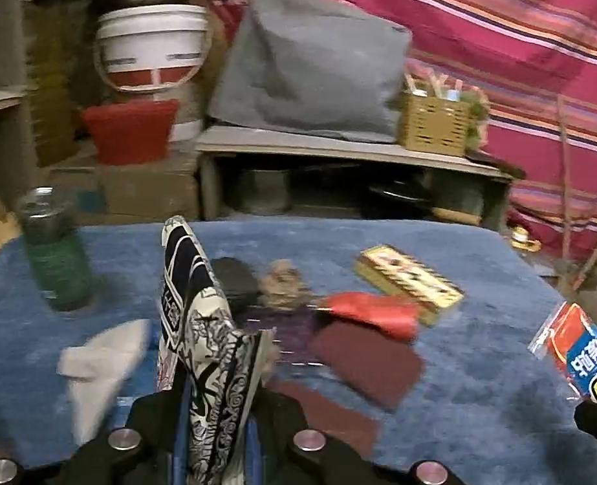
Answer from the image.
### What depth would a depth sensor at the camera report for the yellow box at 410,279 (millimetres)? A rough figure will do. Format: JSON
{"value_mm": 415}

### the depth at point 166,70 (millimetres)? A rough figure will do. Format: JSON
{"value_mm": 897}

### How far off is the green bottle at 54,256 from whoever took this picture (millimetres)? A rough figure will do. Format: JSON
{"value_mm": 295}

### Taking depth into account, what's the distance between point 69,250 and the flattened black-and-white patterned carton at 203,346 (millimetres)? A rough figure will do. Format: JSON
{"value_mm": 274}

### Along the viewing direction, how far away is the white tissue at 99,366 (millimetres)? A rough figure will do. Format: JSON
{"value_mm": 232}

